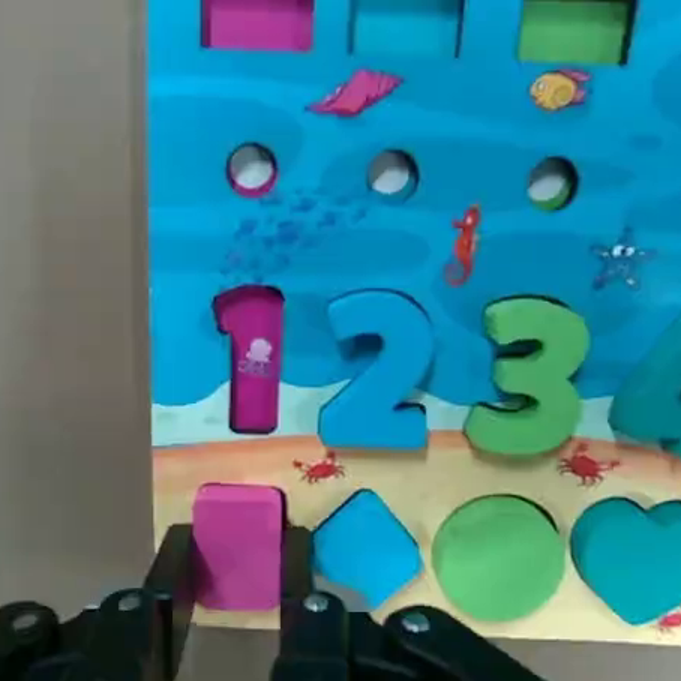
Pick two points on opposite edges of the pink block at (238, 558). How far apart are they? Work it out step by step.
Physical size: about 3.4 cm
Edges: (238, 485), (238, 611)
Size in the image = 611 - 485 = 126 px
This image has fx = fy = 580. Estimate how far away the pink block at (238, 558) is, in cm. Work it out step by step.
Depth = focal length * physical size / size in the image = 580 * 3.4 / 126 = 15.7 cm
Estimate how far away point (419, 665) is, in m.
0.10
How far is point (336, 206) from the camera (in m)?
0.14
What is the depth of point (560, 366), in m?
0.14
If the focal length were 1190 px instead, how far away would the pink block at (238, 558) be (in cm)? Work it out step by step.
Depth = focal length * physical size / size in the image = 1190 * 3.4 / 126 = 32.1 cm
